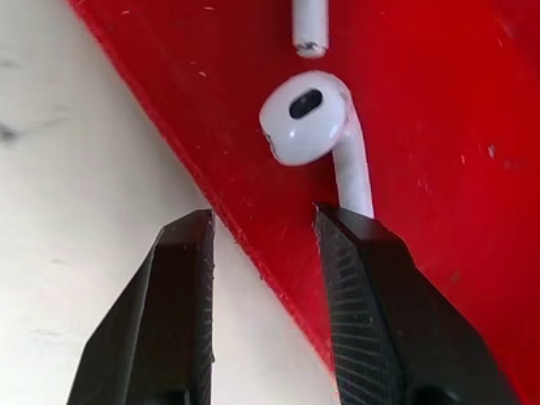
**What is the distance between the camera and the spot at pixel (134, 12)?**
The camera is 0.106 metres from the spot at pixel (134, 12).

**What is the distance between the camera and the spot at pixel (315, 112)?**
The camera is 0.105 metres from the spot at pixel (315, 112).

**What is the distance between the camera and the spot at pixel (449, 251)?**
The camera is 0.131 metres from the spot at pixel (449, 251).

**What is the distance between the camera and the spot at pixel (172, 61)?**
The camera is 0.109 metres from the spot at pixel (172, 61).

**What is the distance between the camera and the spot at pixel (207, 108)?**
The camera is 0.111 metres from the spot at pixel (207, 108).

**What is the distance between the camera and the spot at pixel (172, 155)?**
The camera is 0.108 metres from the spot at pixel (172, 155).

